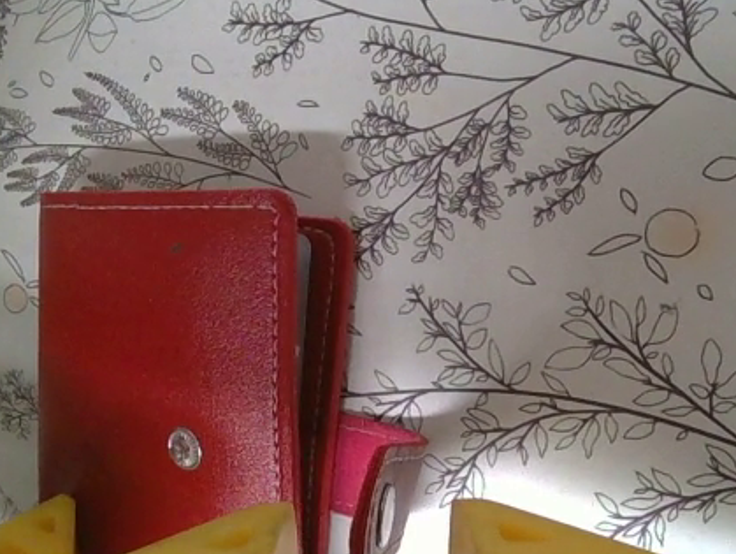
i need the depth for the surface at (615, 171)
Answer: Somewhere near 13 cm.
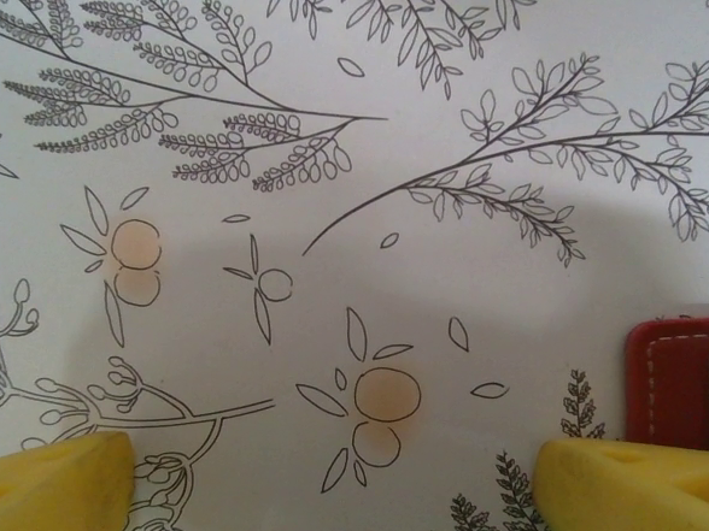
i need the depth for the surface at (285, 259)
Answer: Somewhere near 9 cm.
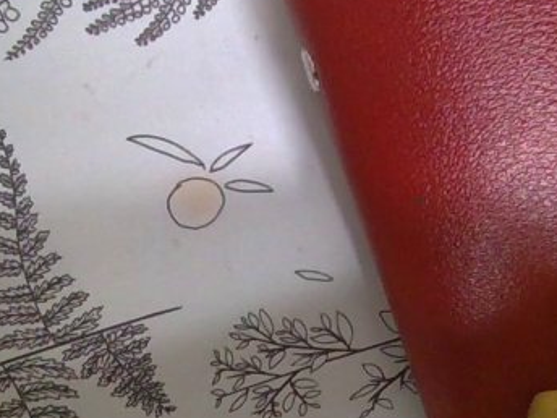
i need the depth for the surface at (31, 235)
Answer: Somewhere near 9 cm.
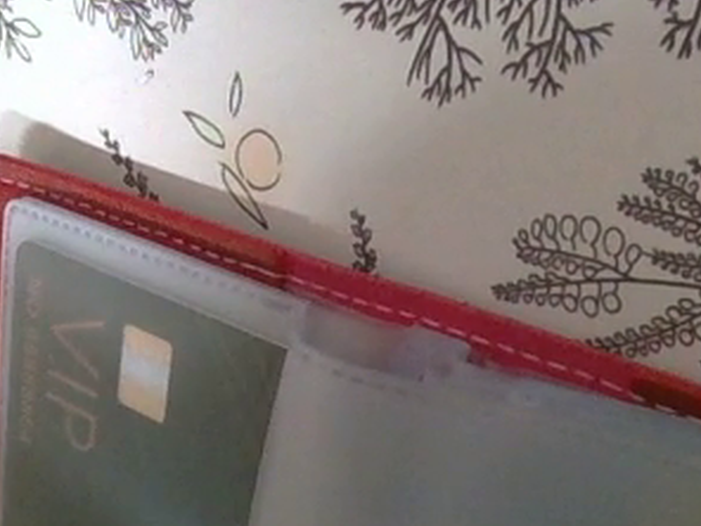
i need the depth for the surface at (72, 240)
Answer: Somewhere near 12 cm.
